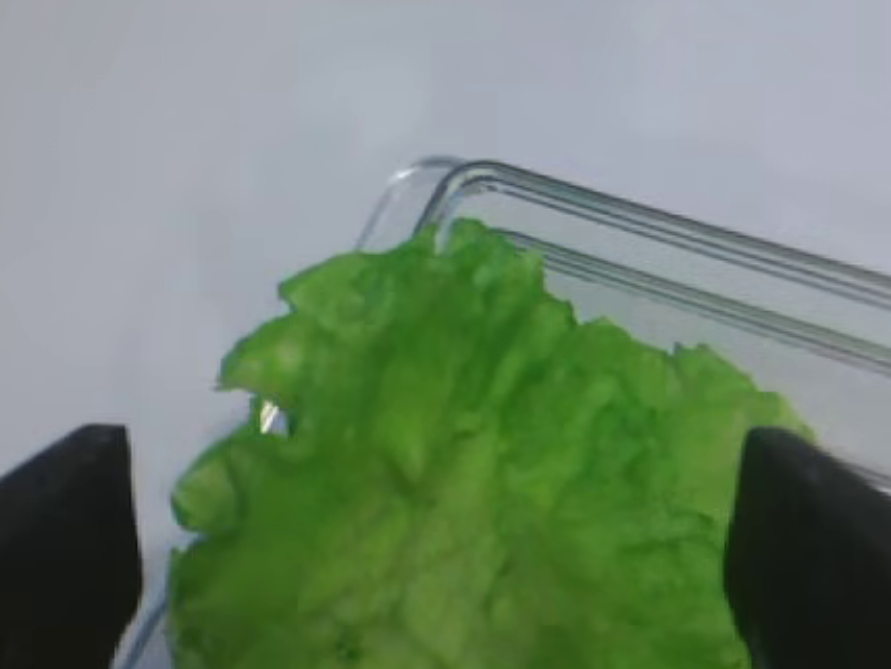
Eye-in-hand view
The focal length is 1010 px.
How far do you have to raise or lower the gripper, in its own frame, to point straight at the lettuce (m)? Tell me briefly. Moving 0.038 metres down aligns it.
From the tips of the fingers, how far forward along the approach axis is the lettuce (m)? Tell me briefly. 0.028 metres from the fingertips.
By how much, and which way, is the lettuce off to the side of the gripper (m)? Tell me briefly. Should be 0.003 metres right.
